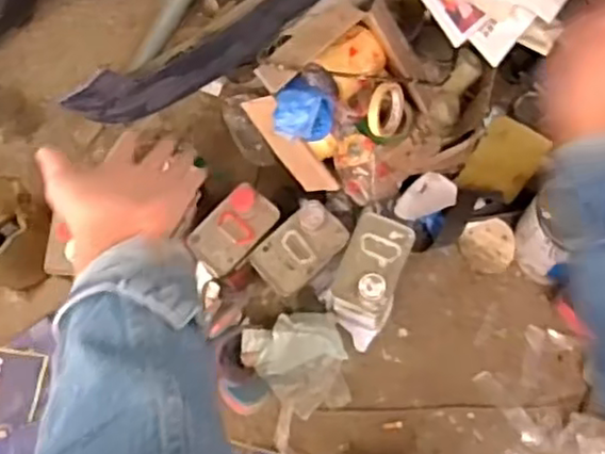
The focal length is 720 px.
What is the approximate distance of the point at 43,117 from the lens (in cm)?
164.5

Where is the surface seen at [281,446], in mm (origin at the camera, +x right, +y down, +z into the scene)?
(-36, 421, 1422)

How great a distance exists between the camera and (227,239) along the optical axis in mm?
1342

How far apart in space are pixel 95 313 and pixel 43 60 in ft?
4.417

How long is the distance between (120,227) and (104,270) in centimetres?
4.8

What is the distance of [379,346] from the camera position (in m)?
1.461

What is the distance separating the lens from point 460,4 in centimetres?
112.6

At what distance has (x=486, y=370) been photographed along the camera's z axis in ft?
4.730

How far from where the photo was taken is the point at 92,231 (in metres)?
0.509

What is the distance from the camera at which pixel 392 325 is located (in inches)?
57.70

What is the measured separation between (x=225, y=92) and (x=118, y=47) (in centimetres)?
30.3

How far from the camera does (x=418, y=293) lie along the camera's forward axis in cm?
148.7

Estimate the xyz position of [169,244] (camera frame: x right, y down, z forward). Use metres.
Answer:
(-0.091, 0.011, 0.511)

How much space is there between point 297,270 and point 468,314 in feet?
1.324

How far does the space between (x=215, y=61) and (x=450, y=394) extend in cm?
80.4

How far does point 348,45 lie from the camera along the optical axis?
3.883ft

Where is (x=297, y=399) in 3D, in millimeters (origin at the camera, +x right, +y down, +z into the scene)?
(-5, 333, 1427)
